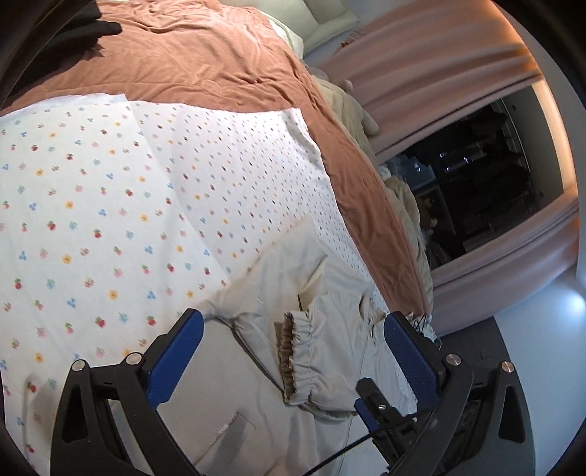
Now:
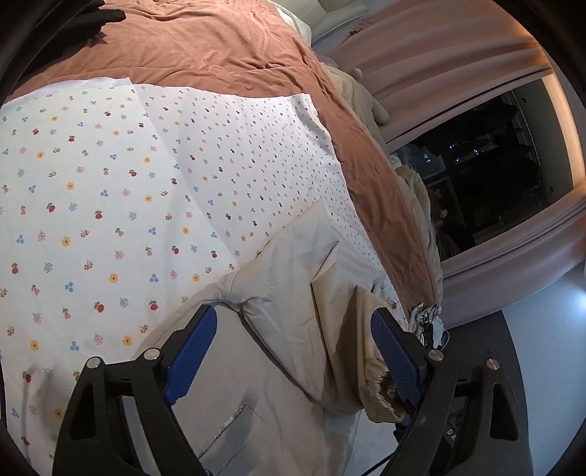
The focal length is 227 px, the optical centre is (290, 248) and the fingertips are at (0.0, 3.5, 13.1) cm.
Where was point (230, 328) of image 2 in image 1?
[223, 342]
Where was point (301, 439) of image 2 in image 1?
[292, 444]
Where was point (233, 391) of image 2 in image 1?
[226, 400]
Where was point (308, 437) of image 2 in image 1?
[300, 443]
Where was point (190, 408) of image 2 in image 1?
[182, 415]
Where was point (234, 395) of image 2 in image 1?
[227, 403]
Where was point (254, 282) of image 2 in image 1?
[245, 298]
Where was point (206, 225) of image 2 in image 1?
[199, 243]
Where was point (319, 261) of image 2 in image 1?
[307, 274]
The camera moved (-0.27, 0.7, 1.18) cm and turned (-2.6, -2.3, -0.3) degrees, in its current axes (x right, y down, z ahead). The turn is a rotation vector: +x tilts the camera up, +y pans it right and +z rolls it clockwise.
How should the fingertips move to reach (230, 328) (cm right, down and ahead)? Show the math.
In image 1: (223, 342)
Lens distortion: small
Without the rotation = (223, 342) rotated by (2.6, 2.3, 0.3) degrees = (233, 329)
Disparity in x = 233 − 230 = 3 px, too small to triangulate
Depth by eye ≈ 18.7 cm
Right of the camera ≈ -5.3 cm
Down from the camera ≈ 7.1 cm
From the fingertips = (right, down, depth) − fingertips = (-5.3, 7.1, 18.7) − (0.0, 3.5, 13.1) = (-5.3, 3.6, 5.6) cm
If I closed now, would that point be between the fingertips? no
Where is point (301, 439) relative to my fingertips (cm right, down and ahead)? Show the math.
In image 1: (292, 444)
Lens distortion: too large to triangulate
Depth by eye ≈ 17.9 cm
Right of the camera ≈ 1.1 cm
Down from the camera ≈ 20.7 cm
From the fingertips = (right, down, depth) − fingertips = (1.1, 20.7, 17.9) − (0.0, 3.5, 13.1) = (1.1, 17.2, 4.8) cm
If I closed now, would that point be between the fingertips? no
